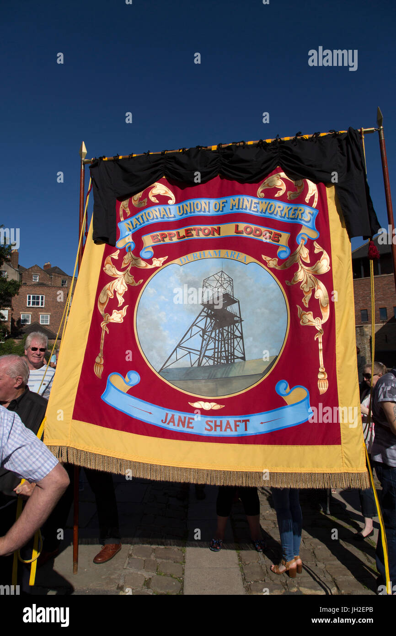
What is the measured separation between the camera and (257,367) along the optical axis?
313cm

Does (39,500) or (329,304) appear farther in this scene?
(329,304)

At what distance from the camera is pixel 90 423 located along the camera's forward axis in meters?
3.20

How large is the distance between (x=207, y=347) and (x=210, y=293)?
50 centimetres

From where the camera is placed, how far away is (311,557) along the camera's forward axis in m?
3.51

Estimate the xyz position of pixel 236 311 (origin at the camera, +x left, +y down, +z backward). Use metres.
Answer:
(-0.35, -0.06, -3.29)

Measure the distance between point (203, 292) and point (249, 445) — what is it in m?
1.40

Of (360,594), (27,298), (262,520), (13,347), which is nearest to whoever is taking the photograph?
(360,594)

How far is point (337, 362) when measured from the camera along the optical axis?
9.89 ft

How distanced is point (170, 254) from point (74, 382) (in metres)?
1.49

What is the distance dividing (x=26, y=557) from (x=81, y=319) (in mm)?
1900

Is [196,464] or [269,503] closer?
[196,464]

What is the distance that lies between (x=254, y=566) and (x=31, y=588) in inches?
75.7

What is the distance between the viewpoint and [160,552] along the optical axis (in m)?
3.60

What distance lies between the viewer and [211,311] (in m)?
3.30

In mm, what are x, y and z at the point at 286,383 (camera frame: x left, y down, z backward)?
(-751, 557, -3047)

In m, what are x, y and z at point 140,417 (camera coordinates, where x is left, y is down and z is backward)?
(0.51, 0.88, -3.16)

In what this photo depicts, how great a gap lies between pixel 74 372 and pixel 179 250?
1.50 meters

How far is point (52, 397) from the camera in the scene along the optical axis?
320 cm

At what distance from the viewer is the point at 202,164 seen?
3.47 meters

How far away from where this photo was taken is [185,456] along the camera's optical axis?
3016 millimetres

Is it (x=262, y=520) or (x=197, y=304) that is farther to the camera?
(x=262, y=520)

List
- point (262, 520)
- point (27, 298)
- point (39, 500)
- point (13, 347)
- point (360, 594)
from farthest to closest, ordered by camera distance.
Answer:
1. point (27, 298)
2. point (13, 347)
3. point (262, 520)
4. point (360, 594)
5. point (39, 500)
